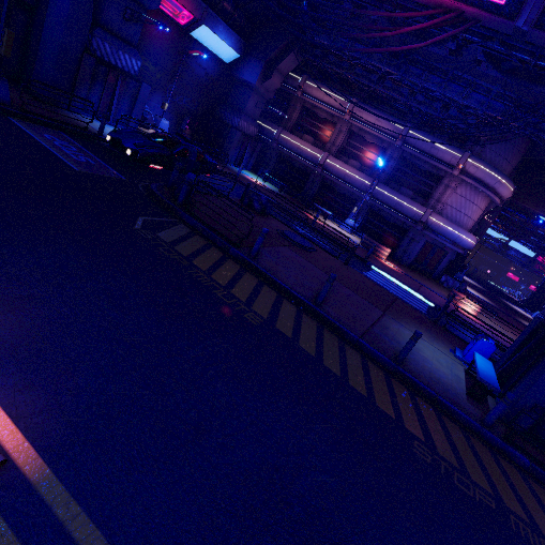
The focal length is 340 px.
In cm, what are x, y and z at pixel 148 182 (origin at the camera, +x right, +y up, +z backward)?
(-489, 358, -1421)

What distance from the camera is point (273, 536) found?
388 cm

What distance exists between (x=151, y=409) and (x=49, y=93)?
18.3 m

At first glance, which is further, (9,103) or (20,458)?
(9,103)

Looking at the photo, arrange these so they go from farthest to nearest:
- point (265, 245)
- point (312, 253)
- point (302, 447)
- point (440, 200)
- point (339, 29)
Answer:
point (440, 200) → point (339, 29) → point (312, 253) → point (265, 245) → point (302, 447)

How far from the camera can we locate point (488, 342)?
38.7 feet

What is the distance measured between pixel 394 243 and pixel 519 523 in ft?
78.5

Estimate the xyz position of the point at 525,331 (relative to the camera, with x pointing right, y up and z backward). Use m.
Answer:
(9.21, -2.14, -11.75)

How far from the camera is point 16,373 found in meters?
4.35

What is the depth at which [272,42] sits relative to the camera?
2688 centimetres

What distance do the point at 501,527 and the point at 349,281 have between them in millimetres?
10029

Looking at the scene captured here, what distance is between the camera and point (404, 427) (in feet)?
23.1

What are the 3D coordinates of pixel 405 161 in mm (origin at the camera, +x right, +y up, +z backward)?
(10834, 8981, -27200)

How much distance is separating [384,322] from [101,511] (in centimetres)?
1033

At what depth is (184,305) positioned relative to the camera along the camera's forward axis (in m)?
7.38

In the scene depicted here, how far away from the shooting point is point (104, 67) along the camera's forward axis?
1843 cm

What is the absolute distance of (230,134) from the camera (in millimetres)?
28766

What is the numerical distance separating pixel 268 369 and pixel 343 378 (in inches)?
80.1

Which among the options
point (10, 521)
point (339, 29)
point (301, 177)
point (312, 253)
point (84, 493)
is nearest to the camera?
point (10, 521)

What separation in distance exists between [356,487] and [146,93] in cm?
2242

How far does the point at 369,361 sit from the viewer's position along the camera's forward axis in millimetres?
9112

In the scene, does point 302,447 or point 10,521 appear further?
point 302,447

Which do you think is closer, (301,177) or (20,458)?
(20,458)
